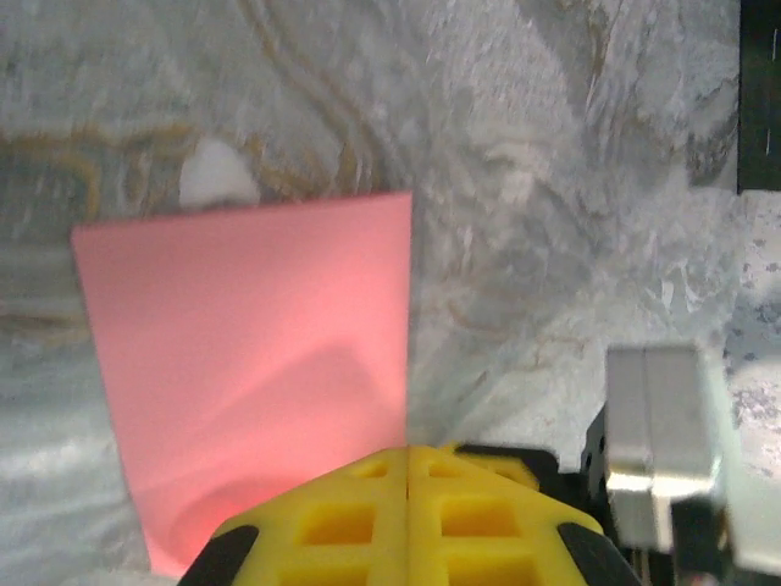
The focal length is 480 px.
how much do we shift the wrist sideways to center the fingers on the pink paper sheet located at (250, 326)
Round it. Left: 4 cm
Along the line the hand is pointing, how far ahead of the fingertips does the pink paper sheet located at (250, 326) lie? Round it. Around 5 cm
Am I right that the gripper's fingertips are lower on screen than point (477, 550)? No
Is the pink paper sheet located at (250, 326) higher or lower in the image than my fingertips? Higher
